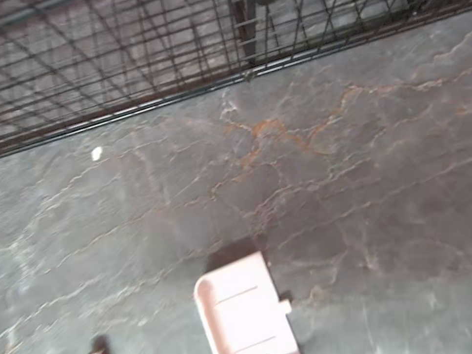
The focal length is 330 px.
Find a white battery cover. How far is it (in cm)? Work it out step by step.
Pixel: (247, 320)
Edge pixels: (208, 340), (289, 313)
Size in the image = √((289 - 208)² + (340 - 313)²) = 85 px
Real size ≈ 4.1 cm
Depth = focal length × real size / size in the image = 330 × 4.1 / 85 = 15.9 cm
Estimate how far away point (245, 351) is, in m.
0.16
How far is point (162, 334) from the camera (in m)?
0.17
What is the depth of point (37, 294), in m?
0.18
